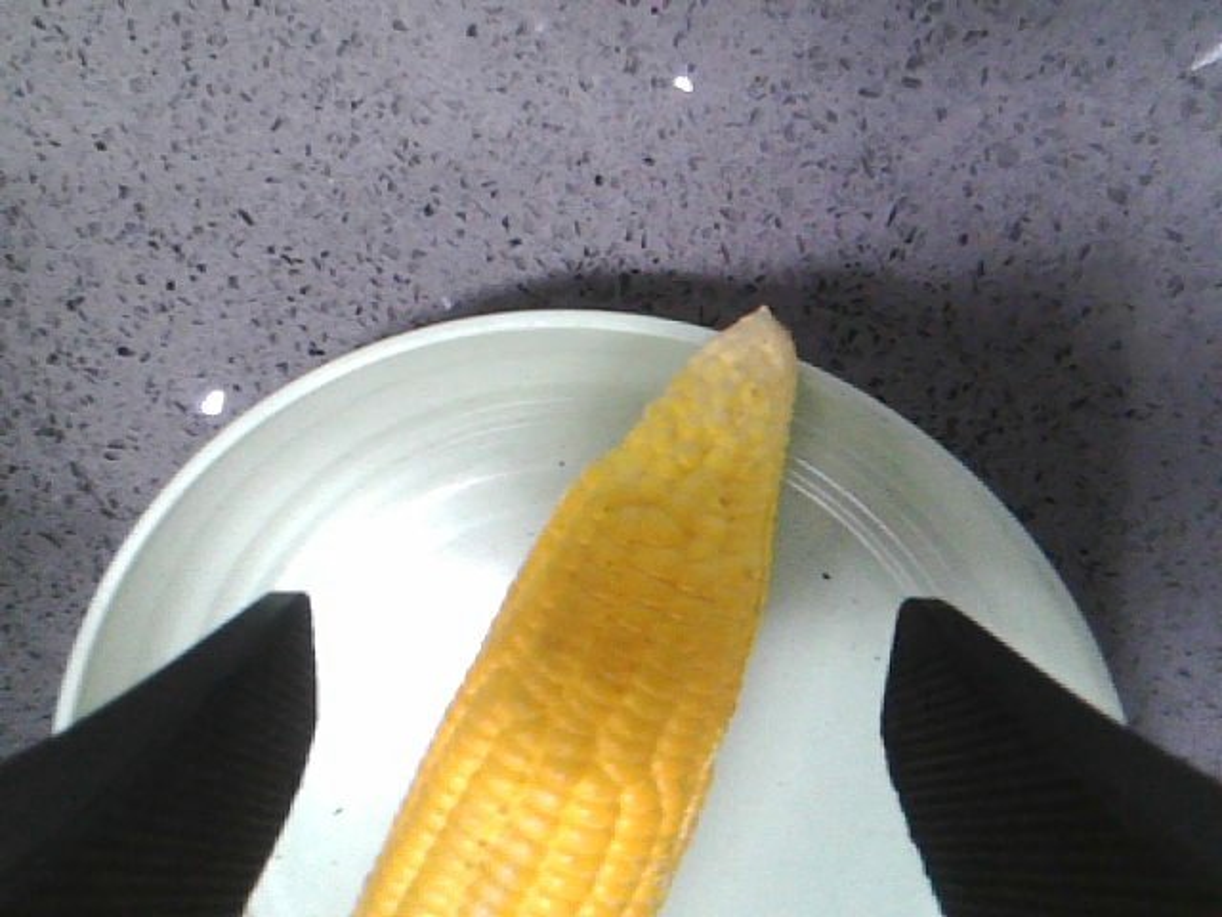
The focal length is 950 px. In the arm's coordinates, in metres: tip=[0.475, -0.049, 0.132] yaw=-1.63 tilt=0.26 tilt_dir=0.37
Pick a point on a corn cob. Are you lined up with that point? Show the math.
Corn cob: at (554, 801)
Going straight down, the gripper lands at: (624, 614)
Gap right in the image ≈ -0.009 m
Gap up in the image ≈ -0.030 m
Image right, in the arm's axes = (cos(yaw), sin(yaw)) = (cos(-1.63), sin(-1.63)) = (-0.059, -0.998)
Image up, in the arm's axes = (-sin(yaw), cos(yaw)) = (0.998, -0.059)
Move = gap right × image right + gap up × image up = -0.009 × (-0.059, -0.998) + (-0.030) × (0.998, -0.059) = (-0.029, 0.011) m
Goal = tip + move = (0.475, -0.049) + (-0.029, 0.011) = (0.446, -0.038) m
Length of the move = √((-0.029)² + 0.011²) = 0.031 m
Lined up (within 0.02 m)? 0.031 ≥ 0.02, so no
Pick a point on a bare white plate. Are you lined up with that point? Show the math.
Bare white plate: at (392, 486)
Going straight down, the gripper lands at: (624, 614)
Gap right in the image ≈ -0.049 m
Gap up in the image ≈ 0.009 m
Image right, in the arm's axes = (cos(yaw), sin(yaw)) = (cos(-1.63), sin(-1.63)) = (-0.059, -0.998)
Image up, in the arm's axes = (-sin(yaw), cos(yaw)) = (0.998, -0.059)
Move = gap right × image right + gap up × image up = -0.049 × (-0.059, -0.998) + 0.009 × (0.998, -0.059) = (0.012, 0.048) m
Goal = tip + move = (0.475, -0.049) + (0.012, 0.048) = (0.487, -0.001) m
Length of the move = √(0.012² + 0.048²) = 0.049 m
Lined up (within 0.02 m)? 0.049 ≥ 0.02, so no
